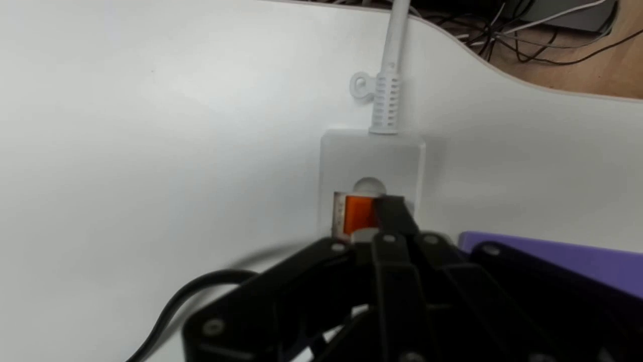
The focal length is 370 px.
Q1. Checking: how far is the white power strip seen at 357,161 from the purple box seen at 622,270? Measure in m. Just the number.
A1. 0.170

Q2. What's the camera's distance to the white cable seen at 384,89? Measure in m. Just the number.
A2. 0.178

